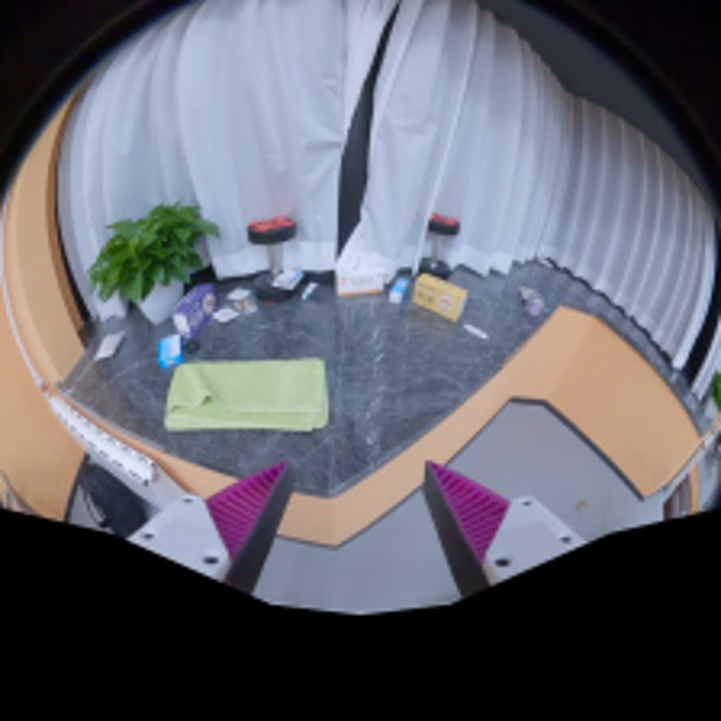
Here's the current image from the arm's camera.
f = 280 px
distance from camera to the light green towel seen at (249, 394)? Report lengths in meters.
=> Estimated at 0.603 m.
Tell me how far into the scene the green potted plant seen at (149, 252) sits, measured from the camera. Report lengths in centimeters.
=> It's 57.7 cm away.
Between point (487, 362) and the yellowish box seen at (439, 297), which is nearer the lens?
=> It looks like point (487, 362) is nearer.
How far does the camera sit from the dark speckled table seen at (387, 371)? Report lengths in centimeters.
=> About 72.0 cm from the camera.
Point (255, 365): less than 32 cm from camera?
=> nope
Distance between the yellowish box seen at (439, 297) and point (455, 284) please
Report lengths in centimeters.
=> About 28.8 cm, straight-line.
